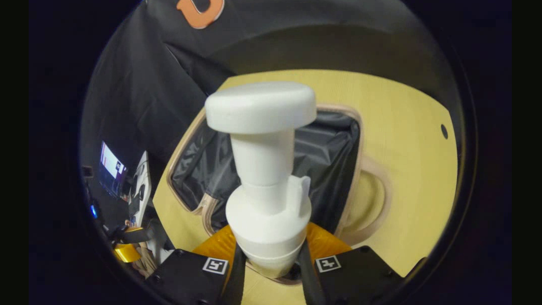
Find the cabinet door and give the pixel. I'd need a view that shows the cabinet door, and this one doesn't.
Would pixel (x=257, y=203) be more than 160 mm from the camera in this shot? No.
Locate the white pump bottle with one point. (x=265, y=174)
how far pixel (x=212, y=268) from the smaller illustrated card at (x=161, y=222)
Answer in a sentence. No smaller illustrated card in view, so I can't say.
